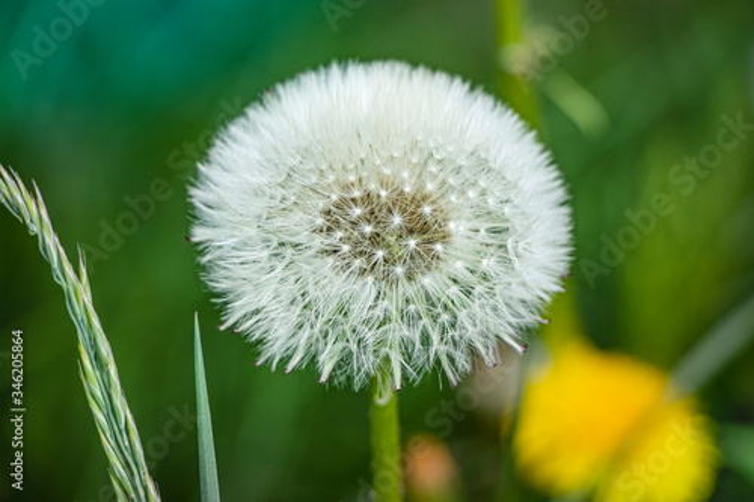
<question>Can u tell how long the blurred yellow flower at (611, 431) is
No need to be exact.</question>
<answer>3 centimetres</answer>
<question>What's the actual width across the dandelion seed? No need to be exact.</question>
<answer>5 centimetres</answer>
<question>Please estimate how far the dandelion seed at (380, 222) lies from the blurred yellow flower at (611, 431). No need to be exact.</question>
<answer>8 centimetres</answer>
